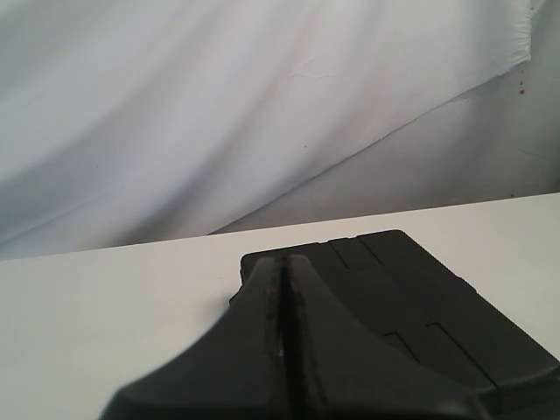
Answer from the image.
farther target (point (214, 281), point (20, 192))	point (20, 192)
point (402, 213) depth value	76 cm
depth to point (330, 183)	92 cm
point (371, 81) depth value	83 cm
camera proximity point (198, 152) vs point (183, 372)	point (183, 372)
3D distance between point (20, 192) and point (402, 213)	68 cm
